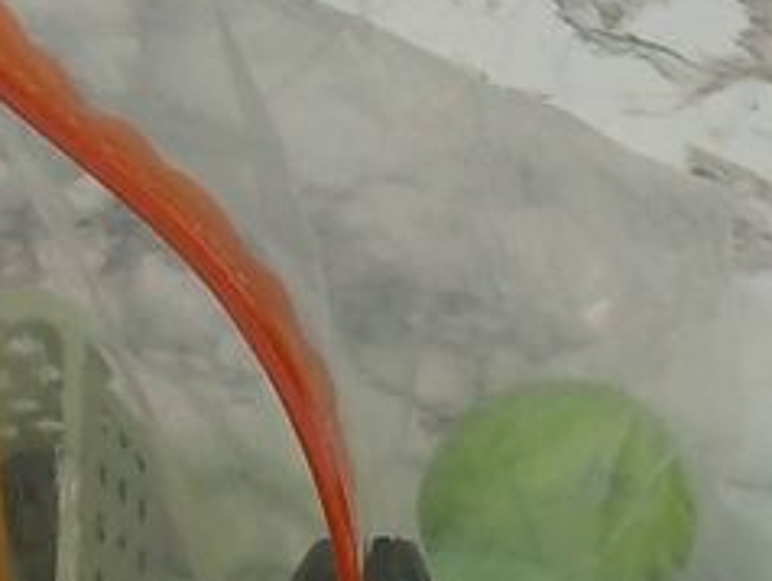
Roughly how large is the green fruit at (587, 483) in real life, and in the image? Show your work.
Real size ~ 7.3 cm
Edges: (442, 447), (694, 510)
Size in pixels = sqrt((694 - 442)**2 + (510 - 447)**2) = 260 px
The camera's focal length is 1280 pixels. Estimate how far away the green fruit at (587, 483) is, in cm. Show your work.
Distance from the camera = focal length * real size / size in pixels = 1280 * 7.3 / 260 = 35.9 cm
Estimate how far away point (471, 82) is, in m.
0.430
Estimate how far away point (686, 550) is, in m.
0.357
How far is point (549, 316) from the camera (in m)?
0.392
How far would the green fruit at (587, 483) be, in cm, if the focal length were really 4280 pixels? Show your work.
Distance from the camera = focal length * real size / size in pixels = 4280 * 7.3 / 260 = 120.2 cm
